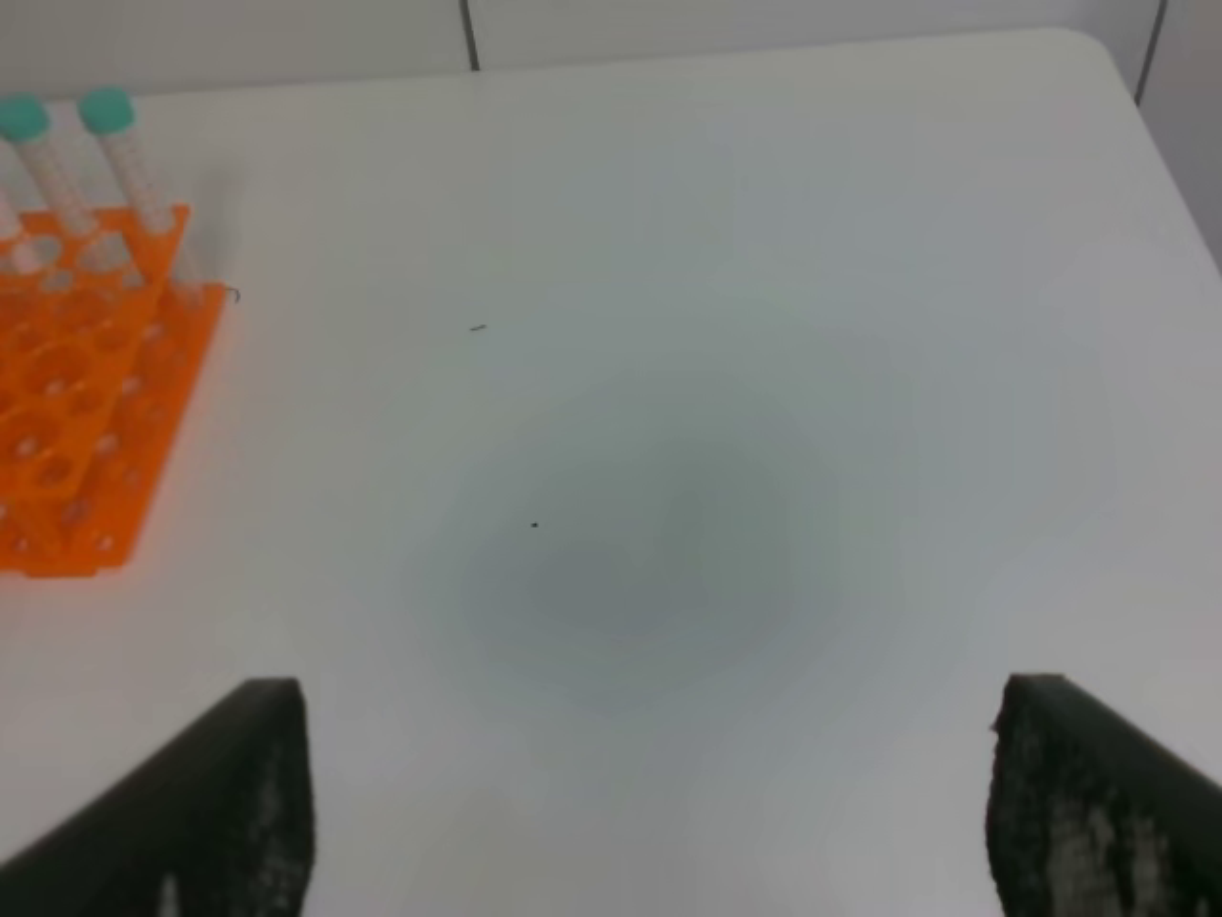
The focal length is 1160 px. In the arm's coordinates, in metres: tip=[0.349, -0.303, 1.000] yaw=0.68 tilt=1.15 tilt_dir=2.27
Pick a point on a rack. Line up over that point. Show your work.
Rack: at (75, 430)
Spot straight below the gripper: below the image
Gap right in the image ≈ -0.207 m
Gap up in the image ≈ 0.258 m
Image right, in the arm's axes = (cos(yaw), sin(yaw)) = (cos(0.68), sin(0.68)) = (0.778, 0.629)
Image up, in the arm's axes = (-sin(yaw), cos(yaw)) = (-0.629, 0.778)
Move = gap right · image right + gap up · image up = -0.207 · (0.778, 0.629) + 0.258 · (-0.629, 0.778) = (-0.323, 0.071) m
Target = tip + move = (0.349, -0.303) + (-0.323, 0.071) = (0.026, -0.232) m
Distance to move = √((-0.323)² + 0.071²) = 0.331 m
Already lined up (within 0.02 m)? 0.331 ≥ 0.02, so no
